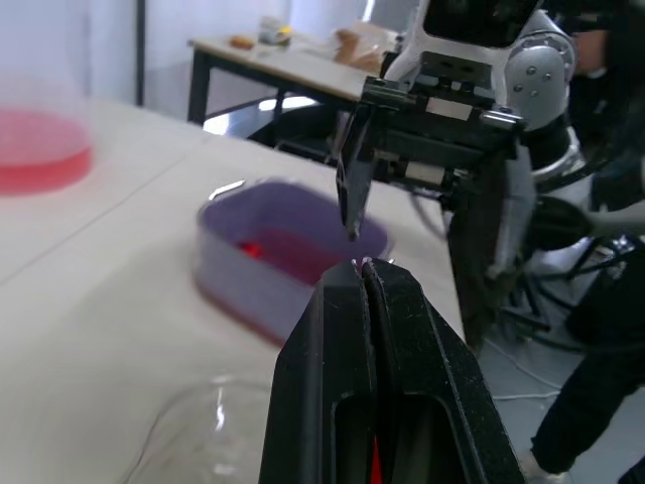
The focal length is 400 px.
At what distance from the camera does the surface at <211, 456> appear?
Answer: 234 mm.
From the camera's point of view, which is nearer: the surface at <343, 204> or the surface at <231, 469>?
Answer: The surface at <343, 204>.
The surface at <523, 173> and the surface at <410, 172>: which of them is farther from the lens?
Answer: The surface at <410, 172>.
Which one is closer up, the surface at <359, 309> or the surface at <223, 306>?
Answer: The surface at <359, 309>.
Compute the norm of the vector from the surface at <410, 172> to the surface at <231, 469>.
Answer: 197 mm.
